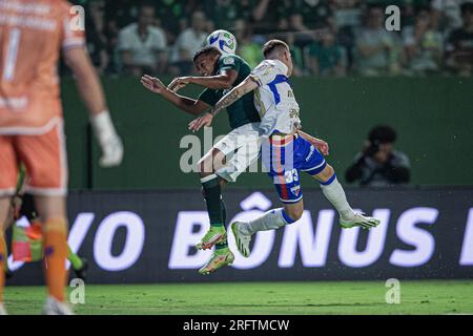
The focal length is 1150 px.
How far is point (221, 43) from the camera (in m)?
11.52
